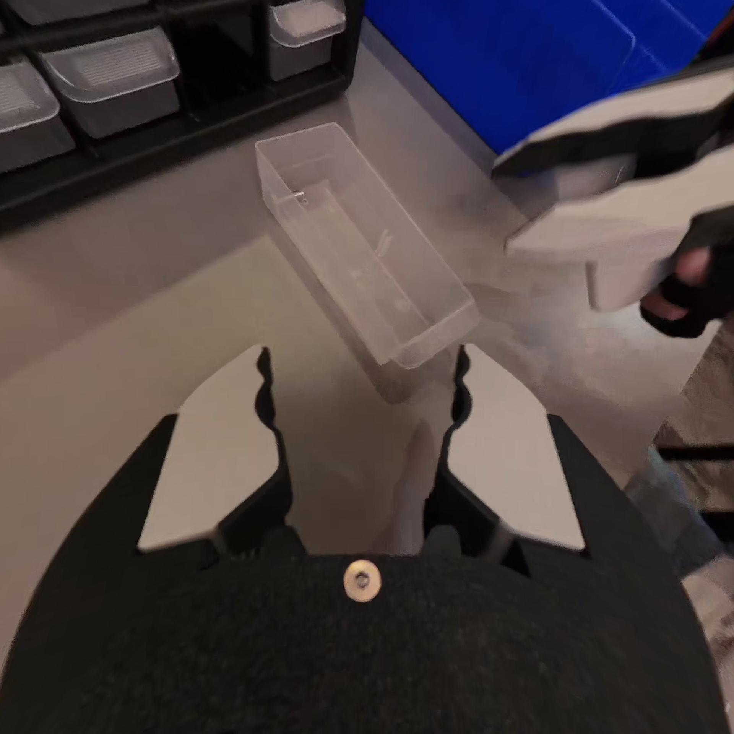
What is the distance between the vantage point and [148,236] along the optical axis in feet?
0.587

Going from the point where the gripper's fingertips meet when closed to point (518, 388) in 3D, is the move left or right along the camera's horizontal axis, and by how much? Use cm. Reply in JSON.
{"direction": "right", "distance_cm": 4.9}

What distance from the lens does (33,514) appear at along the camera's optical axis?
0.130 meters

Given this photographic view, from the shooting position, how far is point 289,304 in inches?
7.40

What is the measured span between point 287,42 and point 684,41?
0.371 meters

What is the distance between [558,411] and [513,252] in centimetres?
13.4

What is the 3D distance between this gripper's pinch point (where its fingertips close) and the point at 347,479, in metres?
0.074

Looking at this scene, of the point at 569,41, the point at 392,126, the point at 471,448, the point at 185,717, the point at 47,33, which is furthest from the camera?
the point at 392,126

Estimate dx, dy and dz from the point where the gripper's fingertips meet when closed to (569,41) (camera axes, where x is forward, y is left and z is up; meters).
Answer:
(0.055, -0.132, 0.200)

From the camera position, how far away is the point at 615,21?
0.179m

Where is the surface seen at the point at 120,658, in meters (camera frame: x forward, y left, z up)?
(0.041, 0.033, -0.039)

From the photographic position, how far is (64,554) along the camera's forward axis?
0.184ft

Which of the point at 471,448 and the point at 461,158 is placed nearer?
the point at 471,448

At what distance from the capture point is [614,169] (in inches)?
6.15

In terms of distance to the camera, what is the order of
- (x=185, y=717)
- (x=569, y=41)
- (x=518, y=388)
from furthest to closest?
(x=569, y=41), (x=518, y=388), (x=185, y=717)

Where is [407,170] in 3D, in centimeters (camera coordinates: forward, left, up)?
(24.7, -3.2, 15.8)

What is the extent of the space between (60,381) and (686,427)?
181.8cm

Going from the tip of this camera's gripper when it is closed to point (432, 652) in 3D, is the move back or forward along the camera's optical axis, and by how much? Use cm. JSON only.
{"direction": "back", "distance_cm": 10.1}

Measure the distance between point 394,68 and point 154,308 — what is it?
0.994ft

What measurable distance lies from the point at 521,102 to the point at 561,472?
0.296 meters

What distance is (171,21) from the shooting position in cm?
15.0

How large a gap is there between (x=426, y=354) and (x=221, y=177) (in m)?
0.178

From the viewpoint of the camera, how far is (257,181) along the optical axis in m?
0.209

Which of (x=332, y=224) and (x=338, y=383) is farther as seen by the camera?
(x=332, y=224)

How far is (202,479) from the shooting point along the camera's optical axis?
0.069 metres

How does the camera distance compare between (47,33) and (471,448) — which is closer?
(471,448)

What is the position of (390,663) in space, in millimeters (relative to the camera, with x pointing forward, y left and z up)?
(41, -3, -39)
